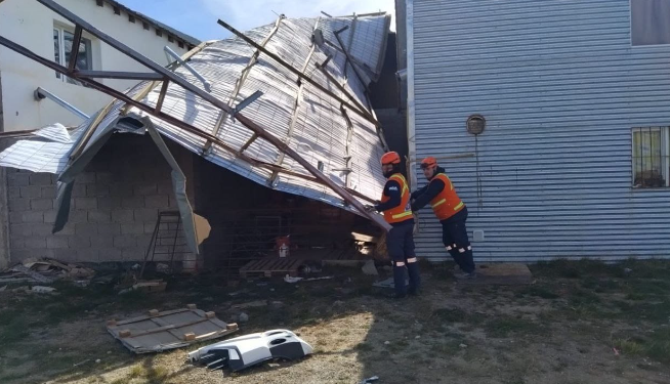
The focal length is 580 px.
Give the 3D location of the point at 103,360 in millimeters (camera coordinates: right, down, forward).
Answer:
(-2321, 1698, 5781)

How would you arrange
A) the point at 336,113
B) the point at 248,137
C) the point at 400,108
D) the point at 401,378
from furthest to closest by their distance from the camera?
1. the point at 400,108
2. the point at 336,113
3. the point at 248,137
4. the point at 401,378

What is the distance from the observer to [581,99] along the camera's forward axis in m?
9.18

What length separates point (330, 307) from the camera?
7305 millimetres

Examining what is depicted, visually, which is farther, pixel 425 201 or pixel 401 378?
pixel 425 201

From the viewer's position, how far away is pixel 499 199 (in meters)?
9.31

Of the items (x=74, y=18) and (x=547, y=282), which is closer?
(x=74, y=18)

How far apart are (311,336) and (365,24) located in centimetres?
1201

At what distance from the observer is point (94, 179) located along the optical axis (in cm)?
977

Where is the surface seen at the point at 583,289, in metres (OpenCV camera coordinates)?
(3.41, 1.34, 7.90)

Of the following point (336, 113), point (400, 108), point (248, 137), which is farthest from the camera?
point (400, 108)

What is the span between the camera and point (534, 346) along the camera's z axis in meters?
5.78

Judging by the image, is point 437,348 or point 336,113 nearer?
point 437,348

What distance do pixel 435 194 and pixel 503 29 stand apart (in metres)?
3.15

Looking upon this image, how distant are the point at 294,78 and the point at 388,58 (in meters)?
6.44

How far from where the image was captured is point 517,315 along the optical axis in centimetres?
677

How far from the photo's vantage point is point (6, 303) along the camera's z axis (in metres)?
8.08

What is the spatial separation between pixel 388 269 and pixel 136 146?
15.1ft

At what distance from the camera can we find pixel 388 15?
1711 centimetres

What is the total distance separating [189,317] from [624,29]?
7.84 metres

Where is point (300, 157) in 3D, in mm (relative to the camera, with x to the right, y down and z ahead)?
(-470, -477, 7875)

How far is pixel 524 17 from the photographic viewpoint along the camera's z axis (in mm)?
9266

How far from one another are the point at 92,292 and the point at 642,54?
30.2 feet
